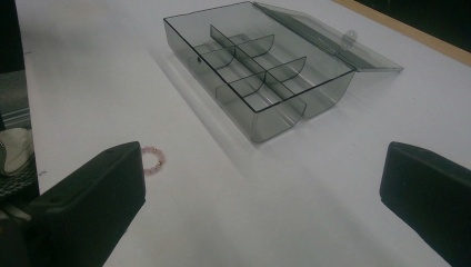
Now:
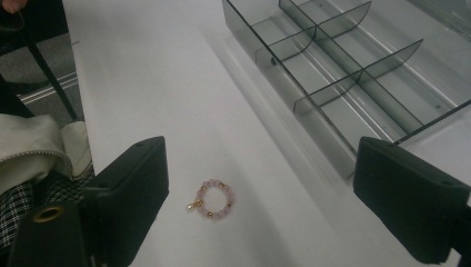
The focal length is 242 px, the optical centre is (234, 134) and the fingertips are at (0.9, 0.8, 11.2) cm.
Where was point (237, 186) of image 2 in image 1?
[168, 151]
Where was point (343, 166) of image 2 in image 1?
[251, 130]
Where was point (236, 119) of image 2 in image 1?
[172, 108]
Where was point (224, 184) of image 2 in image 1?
[157, 149]
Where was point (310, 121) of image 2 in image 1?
[231, 108]
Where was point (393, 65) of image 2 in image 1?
[291, 74]
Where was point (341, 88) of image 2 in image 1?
[253, 86]
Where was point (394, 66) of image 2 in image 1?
[292, 75]
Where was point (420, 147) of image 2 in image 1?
[309, 124]
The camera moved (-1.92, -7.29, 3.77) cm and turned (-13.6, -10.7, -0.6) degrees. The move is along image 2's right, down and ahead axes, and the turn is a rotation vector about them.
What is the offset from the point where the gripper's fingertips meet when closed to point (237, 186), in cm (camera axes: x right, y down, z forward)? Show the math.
Match in image 1: (168, 151)
Lens distortion: small
Corrected for the turn = (168, 151) rotated by (13.6, 10.7, 0.6) degrees = (215, 93)
Disparity in y = 93 - 186 = -93 px
Pixels from centre = 93 - 134 = -41 px
Depth = (focal length * move down - pixels from centre * move ahead) / disparity = (242 * (-7.29) - (-41) * 3.77) / (-93) = (-1764.18 - (-154.57)) / (-93) = -1609.61 / (-93) = 17.3 cm
Right of the camera = (x - centre x) * depth / focal length = (237 - 234) * 17.3 / 242 = 0.2 cm
Down from the camera = (y - centre y) * depth / focal length = (186 - 134) * 17.3 / 242 = 3.7 cm
Offset = (right, down, depth) - fingertips = (0.2, 3.7, 17.3) - (0.9, 0.8, 11.2) = (-0.7, 2.9, 6.1) cm
Would closing now pinch that exact spot? no
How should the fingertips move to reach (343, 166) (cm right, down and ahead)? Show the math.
Match in image 1: (251, 130)
Lens distortion: small
Corrected for the turn = (251, 130) rotated by (13.6, 10.7, 0.6) degrees = (300, 70)
Disparity in y = 70 - 166 = -96 px
Pixels from centre = 70 - 134 = -64 px
Depth = (focal length * move down - pixels from centre * move ahead) / disparity = (242 * (-7.29) - (-64) * 3.77) / (-96) = (-1764.18 - (-241.28)) / (-96) = -1522.9 / (-96) = 15.9 cm
Right of the camera = (x - centre x) * depth / focal length = (343 - 234) * 15.9 / 242 = 7.2 cm
Down from the camera = (y - centre y) * depth / focal length = (166 - 134) * 15.9 / 242 = 2.1 cm
Offset = (right, down, depth) - fingertips = (7.2, 2.1, 15.9) - (0.9, 0.8, 11.2) = (6.3, 1.3, 4.7) cm
Would closing now pinch that exact spot? no
